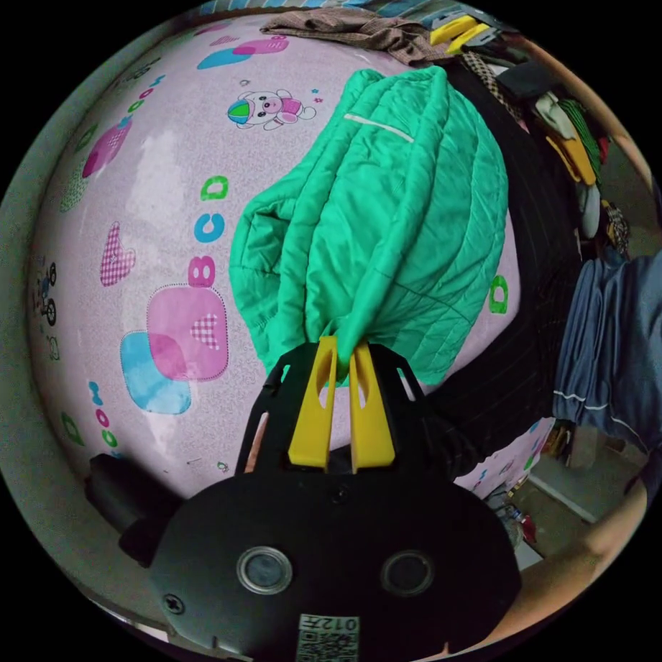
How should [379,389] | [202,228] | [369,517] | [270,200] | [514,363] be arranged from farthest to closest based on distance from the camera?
1. [514,363]
2. [202,228]
3. [270,200]
4. [379,389]
5. [369,517]

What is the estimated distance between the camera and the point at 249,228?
15.0 centimetres

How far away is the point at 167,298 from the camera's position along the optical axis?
190 millimetres

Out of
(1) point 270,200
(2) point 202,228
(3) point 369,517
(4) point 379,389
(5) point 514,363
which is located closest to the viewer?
(3) point 369,517

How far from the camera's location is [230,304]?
0.21 m

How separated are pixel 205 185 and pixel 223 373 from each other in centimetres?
23.0

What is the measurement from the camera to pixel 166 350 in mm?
198

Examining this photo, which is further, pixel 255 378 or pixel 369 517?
pixel 255 378

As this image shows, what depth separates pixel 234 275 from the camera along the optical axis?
163 millimetres

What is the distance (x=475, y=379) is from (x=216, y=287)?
365 mm

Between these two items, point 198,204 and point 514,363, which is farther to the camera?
point 514,363

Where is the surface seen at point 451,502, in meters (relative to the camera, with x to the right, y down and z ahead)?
(0.036, 0.051, 0.040)

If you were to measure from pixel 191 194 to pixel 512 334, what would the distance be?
1.713 ft

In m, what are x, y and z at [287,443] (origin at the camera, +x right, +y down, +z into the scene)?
(-0.015, 0.039, 0.064)

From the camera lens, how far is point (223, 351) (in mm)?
216

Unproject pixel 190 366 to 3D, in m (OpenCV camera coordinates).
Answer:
(-0.172, 0.042, 0.209)

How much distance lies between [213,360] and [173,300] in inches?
3.42

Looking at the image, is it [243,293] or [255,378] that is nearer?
[243,293]

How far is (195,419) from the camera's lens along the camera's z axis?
21.9 centimetres

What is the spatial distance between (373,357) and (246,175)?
24.9 centimetres

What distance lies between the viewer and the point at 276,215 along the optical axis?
0.503 ft

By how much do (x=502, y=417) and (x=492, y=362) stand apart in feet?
0.29

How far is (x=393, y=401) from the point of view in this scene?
0.259ft
